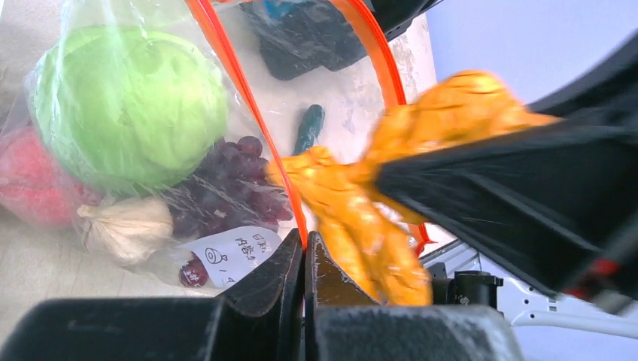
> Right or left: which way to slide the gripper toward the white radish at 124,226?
left
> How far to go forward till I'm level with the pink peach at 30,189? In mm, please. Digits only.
61
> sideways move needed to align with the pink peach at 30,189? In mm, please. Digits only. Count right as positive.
-192
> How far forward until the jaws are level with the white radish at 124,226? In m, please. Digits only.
0.024
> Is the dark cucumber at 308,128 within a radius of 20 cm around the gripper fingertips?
No
